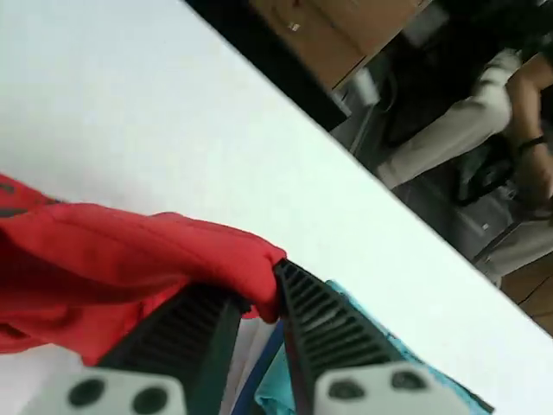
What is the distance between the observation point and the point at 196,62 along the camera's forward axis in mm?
397

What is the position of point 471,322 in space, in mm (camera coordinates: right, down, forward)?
(219, 135, 461)

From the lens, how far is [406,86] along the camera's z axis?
6.518 feet

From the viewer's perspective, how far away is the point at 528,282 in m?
1.64

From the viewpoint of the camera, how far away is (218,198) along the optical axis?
1.158ft

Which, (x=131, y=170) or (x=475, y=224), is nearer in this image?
(x=131, y=170)

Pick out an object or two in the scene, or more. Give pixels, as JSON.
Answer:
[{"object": "red shirt", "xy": [112, 259]}]

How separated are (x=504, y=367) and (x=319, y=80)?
823 mm

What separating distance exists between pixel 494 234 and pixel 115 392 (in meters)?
2.09

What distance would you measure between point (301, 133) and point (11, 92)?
0.27 meters

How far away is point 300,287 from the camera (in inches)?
4.50

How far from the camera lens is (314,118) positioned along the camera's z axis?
114.2cm

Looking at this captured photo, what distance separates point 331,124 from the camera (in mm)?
1121

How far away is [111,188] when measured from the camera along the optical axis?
12.13 inches

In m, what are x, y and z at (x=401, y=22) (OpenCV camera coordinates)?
(0.326, -0.521, 1.103)

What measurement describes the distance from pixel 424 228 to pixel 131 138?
349 millimetres

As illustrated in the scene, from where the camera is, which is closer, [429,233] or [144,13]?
[144,13]

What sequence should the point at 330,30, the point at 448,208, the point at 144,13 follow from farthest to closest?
the point at 448,208, the point at 330,30, the point at 144,13
